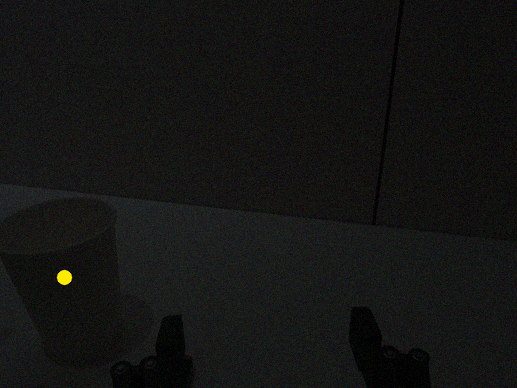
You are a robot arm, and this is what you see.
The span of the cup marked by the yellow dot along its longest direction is 0.137 m.
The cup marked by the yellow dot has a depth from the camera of 0.278 m.
